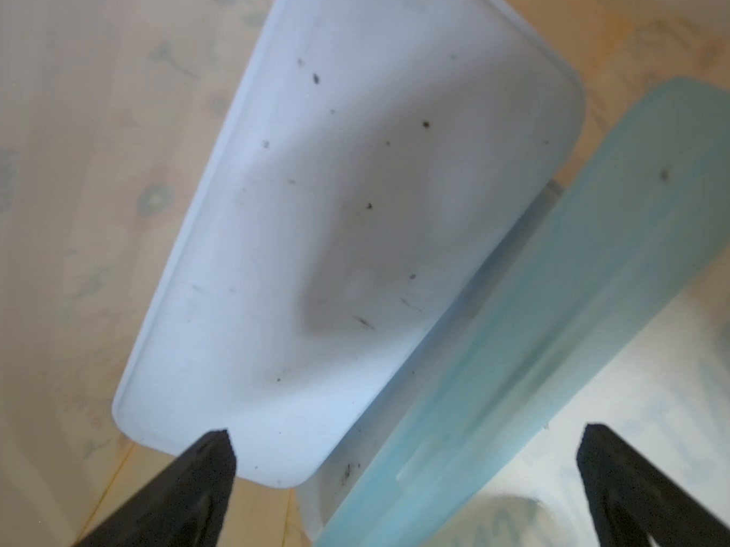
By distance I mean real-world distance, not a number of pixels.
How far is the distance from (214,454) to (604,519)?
3.72 inches

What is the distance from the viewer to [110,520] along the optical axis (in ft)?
0.25

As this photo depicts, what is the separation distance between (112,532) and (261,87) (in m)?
0.10

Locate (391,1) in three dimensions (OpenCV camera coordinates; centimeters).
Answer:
(0.8, -6.9, 9.4)

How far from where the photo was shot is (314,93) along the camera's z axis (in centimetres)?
10.5

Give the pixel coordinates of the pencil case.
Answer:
(581, 328)

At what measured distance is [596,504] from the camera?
0.09m

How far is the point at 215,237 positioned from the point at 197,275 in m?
0.02

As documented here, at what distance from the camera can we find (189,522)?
0.284 ft

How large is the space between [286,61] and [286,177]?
31 mm

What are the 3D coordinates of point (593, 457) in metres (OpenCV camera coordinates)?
(0.058, 0.043, 0.088)

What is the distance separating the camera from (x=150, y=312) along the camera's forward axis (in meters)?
0.14

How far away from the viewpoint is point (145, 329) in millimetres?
146

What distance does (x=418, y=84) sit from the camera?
0.11 metres

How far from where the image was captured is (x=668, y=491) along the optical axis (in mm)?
67
